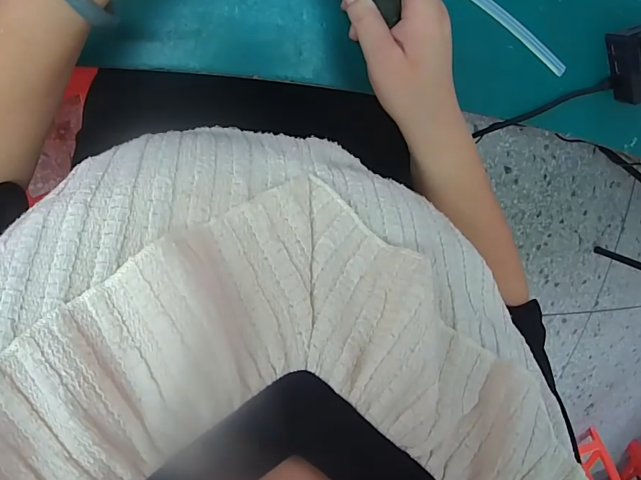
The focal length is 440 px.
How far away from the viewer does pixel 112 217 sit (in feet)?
0.56

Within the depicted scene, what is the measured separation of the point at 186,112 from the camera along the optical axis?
417mm

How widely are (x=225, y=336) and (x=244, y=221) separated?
56mm

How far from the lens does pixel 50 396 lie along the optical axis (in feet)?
0.41

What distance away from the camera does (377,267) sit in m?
0.21

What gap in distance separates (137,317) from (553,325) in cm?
158.4

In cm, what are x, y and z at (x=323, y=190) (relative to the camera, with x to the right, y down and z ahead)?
(0.2, -2.4, 22.1)

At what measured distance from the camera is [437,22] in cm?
25.4

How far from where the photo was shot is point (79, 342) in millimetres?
143

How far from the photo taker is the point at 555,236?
4.308ft

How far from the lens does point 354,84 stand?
0.34 metres

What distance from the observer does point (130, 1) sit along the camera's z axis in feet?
0.89

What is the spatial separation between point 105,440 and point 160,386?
2.9 cm

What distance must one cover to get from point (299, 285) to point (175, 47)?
214mm

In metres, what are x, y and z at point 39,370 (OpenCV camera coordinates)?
(-0.096, 0.050, 0.130)

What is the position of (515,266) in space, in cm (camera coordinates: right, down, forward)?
(16.9, 2.5, 35.2)
